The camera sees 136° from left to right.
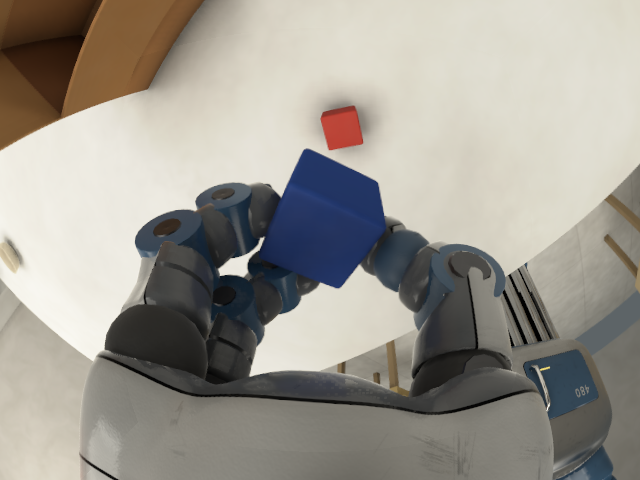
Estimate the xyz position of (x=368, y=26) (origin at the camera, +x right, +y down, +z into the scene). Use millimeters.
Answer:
(49, -214, 208)

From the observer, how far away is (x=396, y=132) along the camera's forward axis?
0.903 feet

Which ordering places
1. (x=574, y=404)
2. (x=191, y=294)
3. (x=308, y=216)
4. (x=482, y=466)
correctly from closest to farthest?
(x=482, y=466) → (x=191, y=294) → (x=308, y=216) → (x=574, y=404)

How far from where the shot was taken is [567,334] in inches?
71.81

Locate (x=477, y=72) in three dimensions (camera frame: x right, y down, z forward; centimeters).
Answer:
(17.2, -18.3, 22.0)

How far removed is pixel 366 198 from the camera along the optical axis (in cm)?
9.6

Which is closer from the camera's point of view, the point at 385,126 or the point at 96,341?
the point at 385,126

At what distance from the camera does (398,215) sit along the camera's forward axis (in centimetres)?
33.9

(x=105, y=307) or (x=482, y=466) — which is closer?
(x=482, y=466)

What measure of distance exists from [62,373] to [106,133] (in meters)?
3.706

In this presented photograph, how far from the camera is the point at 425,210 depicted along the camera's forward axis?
0.331 m

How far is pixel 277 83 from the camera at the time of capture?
0.252 metres

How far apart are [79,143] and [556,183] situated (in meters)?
0.734

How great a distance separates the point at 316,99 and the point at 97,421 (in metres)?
0.297

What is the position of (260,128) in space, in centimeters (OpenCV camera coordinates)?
(-6.8, -12.7, 28.4)

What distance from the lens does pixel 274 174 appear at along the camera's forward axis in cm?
31.8

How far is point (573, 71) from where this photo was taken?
18.3 centimetres

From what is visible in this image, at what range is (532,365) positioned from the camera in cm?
34.7

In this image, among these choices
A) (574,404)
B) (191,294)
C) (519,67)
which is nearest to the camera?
(191,294)

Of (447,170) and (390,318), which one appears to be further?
(390,318)

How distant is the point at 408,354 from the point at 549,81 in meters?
2.114

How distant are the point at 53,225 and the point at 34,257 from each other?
29.1 cm

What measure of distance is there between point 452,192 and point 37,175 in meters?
0.758
